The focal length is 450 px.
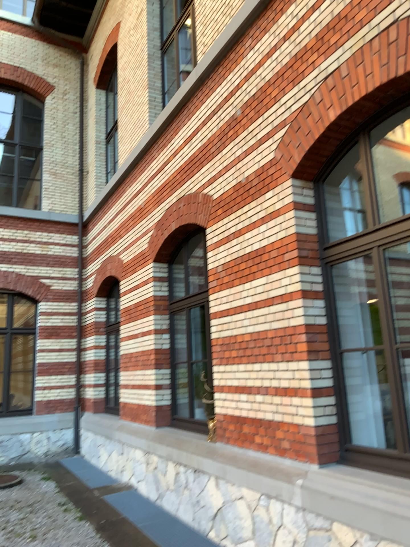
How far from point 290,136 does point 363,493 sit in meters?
2.85

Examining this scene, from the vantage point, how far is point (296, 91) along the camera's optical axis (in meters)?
3.93

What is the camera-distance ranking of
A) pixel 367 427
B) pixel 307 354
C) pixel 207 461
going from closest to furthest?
pixel 307 354 → pixel 367 427 → pixel 207 461

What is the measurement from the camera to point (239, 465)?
13.5ft

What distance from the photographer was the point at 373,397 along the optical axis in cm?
384

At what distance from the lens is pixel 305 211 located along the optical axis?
3.88 metres

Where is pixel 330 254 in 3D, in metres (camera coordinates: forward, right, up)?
(3.83, 1.08, 0.11)

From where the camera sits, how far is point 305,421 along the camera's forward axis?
140 inches

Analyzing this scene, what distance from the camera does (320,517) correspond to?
3178 mm

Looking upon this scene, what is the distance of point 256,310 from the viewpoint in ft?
13.8

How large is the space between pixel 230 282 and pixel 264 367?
3.29 feet

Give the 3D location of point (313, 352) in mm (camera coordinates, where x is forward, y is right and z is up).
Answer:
(3635, 884, -683)

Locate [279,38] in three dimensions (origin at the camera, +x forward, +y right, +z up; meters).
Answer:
(4.19, 0.70, 2.13)

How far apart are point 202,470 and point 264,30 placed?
442cm

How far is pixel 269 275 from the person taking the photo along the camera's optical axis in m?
4.09

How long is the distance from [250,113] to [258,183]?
0.77 m

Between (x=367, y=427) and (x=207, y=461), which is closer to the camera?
(x=367, y=427)

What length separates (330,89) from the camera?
3545 mm

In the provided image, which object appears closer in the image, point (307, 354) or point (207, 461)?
point (307, 354)

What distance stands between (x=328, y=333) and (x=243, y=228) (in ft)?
4.42

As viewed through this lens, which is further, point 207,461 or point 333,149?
point 207,461

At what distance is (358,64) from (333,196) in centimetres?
121

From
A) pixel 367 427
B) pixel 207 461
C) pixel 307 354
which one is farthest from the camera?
pixel 207 461
